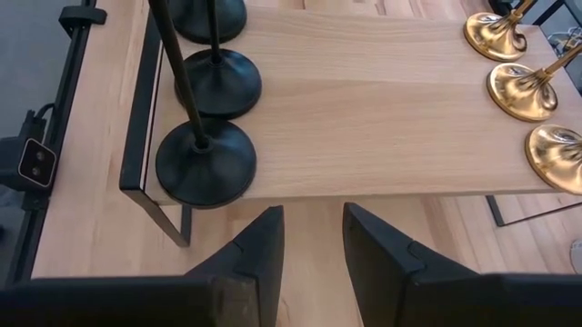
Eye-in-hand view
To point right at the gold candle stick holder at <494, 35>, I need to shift 199 mm to the right and 75 mm up.
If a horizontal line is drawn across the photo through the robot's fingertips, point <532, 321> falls below it.
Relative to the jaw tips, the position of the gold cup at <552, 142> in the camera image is higher.
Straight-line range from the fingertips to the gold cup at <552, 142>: 259 mm.
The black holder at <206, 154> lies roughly 103 mm from the fingertips.
